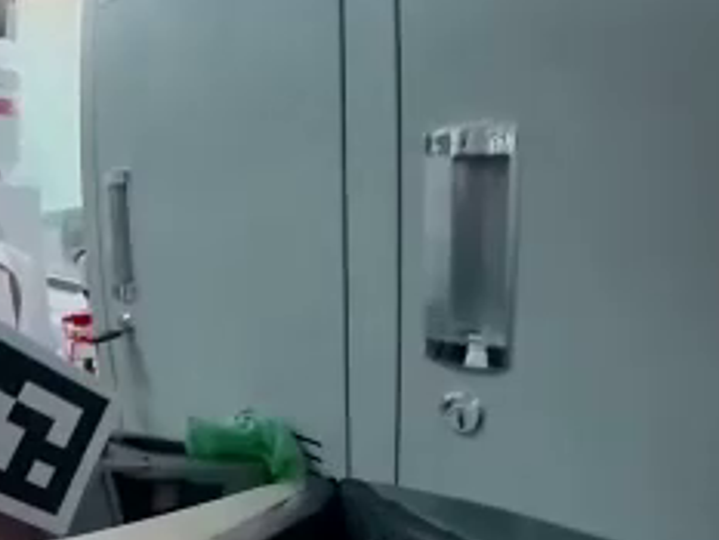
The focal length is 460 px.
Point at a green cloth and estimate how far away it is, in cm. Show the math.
Pixel: (254, 436)
Edge pixels: (191, 426), (304, 457)
Apparent size = √((304 − 191)² + (457 − 426)²) = 117 px
Physical size ≈ 7.1 cm
Distance from the camera = focal length × physical size / apparent size = 460 × 7.1 / 117 = 27.9 cm
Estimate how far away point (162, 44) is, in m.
0.31
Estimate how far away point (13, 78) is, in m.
1.31
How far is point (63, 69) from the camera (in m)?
2.00
